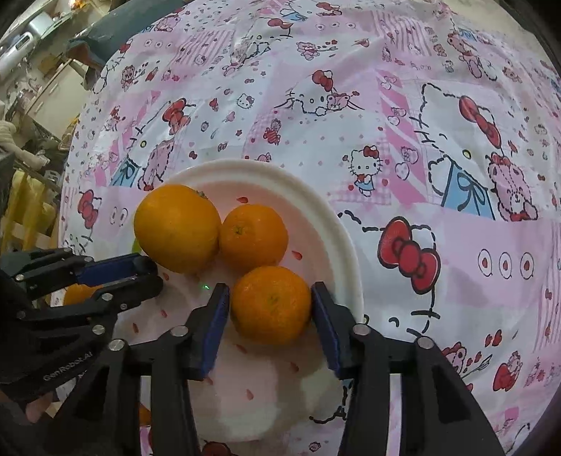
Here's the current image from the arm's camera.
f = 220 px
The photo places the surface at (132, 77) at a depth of 26cm.
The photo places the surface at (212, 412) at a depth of 10cm.
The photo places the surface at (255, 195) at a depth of 15cm.
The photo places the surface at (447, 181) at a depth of 12cm.
